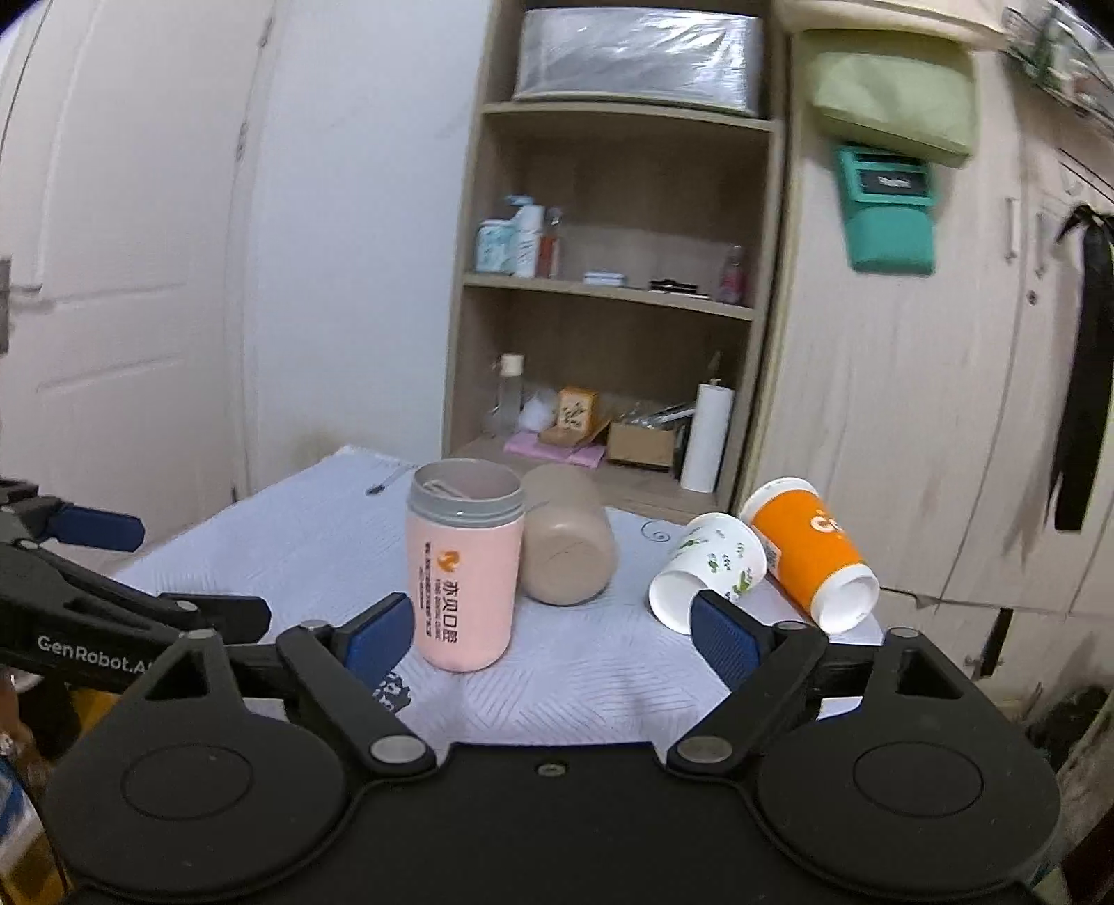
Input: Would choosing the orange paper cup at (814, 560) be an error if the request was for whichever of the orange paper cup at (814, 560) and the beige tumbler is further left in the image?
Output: yes
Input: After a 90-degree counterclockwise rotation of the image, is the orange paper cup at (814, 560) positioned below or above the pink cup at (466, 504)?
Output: above
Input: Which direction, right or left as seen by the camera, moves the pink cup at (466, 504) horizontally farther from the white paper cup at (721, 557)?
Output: left
